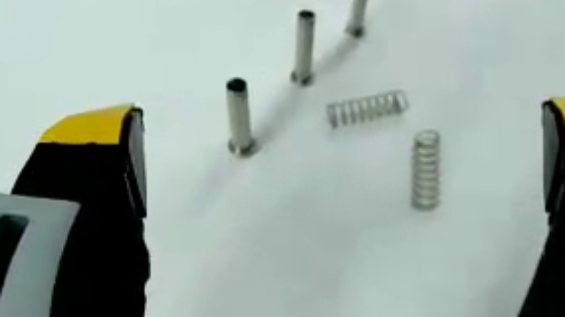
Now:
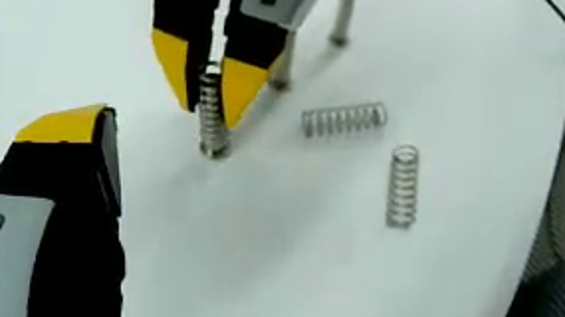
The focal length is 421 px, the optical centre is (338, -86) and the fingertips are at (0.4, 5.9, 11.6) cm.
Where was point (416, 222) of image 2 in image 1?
[440, 203]
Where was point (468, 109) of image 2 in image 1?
[486, 92]
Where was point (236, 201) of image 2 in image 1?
[264, 196]
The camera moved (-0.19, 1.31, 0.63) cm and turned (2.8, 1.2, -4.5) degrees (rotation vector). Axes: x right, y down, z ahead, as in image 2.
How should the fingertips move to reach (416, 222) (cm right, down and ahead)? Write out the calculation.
Same point in image 1: (440, 203)
Lens distortion: noticeable, but triangulation still works here
Without the rotation = (440, 203) rotated by (-2.8, -1.2, 4.5) degrees = (410, 240)
Disparity in y = 240 − 222 = 18 px
Pixels from centre = 240 − (-86) = 326 px
Depth = (focal length × move down − pixels from centre × move ahead) ÷ disparity = (421 × 1.31 − 326 × 0.63) ÷ 18 = (551.51 − 205.38) ÷ 18 = 346.13 ÷ 18 = 19.2 cm
Right of the camera ≈ 4.5 cm
Down from the camera ≈ 17.8 cm
From the fingertips = (right, down, depth) − fingertips = (4.5, 17.8, 19.2) − (0.4, 5.9, 11.6) = (4.1, 11.9, 7.6) cm
Between the fingers? no
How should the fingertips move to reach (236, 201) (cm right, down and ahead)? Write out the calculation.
Same point in image 1: (264, 196)
Lens distortion: noticeable, but triangulation still works here
Without the rotation = (264, 196) rotated by (-2.8, -1.2, 4.5) degrees = (229, 221)
Disparity in y = 221 − 201 = 20 px
Pixels from centre = 221 − (-86) = 307 px
Depth = (focal length × move down − pixels from centre × move ahead) ÷ disparity = (421 × 1.31 − 307 × 0.63) ÷ 20 = (551.51 − 193.41) ÷ 20 = 358.1 ÷ 20 = 17.9 cm
Right of the camera ≈ -5.3 cm
Down from the camera ≈ 15.1 cm
From the fingertips = (right, down, depth) − fingertips = (-5.3, 15.1, 17.9) − (0.4, 5.9, 11.6) = (-5.7, 9.2, 6.3) cm
Between the fingers? no
